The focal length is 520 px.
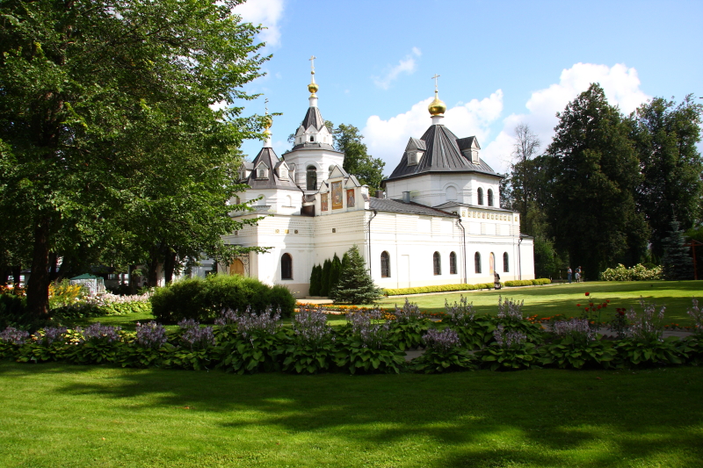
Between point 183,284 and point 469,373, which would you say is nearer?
point 469,373

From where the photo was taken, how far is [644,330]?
25.3 feet

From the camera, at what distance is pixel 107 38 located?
1221 cm

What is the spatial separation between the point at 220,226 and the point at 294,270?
66.0ft

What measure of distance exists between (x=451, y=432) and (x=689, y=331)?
27.4 ft

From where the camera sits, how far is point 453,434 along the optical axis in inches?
189

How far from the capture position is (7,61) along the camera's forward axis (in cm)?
1028

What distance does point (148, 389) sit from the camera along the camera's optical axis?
23.0ft

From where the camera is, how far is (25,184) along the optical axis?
9633 millimetres

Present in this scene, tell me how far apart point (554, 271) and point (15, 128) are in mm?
49537

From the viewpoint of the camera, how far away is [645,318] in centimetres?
779

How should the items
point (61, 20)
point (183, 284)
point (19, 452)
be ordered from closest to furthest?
point (19, 452), point (61, 20), point (183, 284)

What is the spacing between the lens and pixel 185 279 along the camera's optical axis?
17562 millimetres

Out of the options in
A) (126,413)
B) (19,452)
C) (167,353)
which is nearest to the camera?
(19,452)

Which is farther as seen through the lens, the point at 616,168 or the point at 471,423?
the point at 616,168

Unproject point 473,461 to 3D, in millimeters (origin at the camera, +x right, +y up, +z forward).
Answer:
(970, -1814, 4176)

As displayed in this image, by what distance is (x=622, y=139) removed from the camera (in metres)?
43.7

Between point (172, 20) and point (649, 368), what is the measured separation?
11.7m

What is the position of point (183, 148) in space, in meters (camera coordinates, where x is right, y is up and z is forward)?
(-3.82, 1.93, 11.89)

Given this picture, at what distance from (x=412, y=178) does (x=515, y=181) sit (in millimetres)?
21747

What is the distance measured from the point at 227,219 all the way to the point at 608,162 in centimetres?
3982

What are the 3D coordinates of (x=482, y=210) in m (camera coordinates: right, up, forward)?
(10.05, 1.82, 40.09)

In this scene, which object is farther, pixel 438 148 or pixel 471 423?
pixel 438 148
